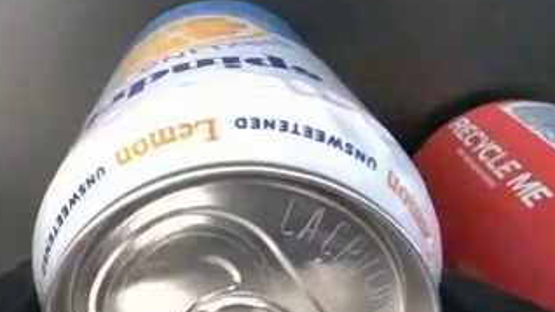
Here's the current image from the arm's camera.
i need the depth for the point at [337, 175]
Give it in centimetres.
From the viewpoint of this photo, the point at [337, 175] is 7.5 cm away.

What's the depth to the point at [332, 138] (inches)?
Looking through the camera, the point at [332, 138] is about 3.1 in away.

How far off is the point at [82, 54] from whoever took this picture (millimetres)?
In this image, the depth of the point at [82, 54] is roughly 176 mm.

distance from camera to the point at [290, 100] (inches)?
From the lens, the point at [290, 100] is about 3.3 in away.

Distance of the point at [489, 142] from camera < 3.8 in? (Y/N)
N

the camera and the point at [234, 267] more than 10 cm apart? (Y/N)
N

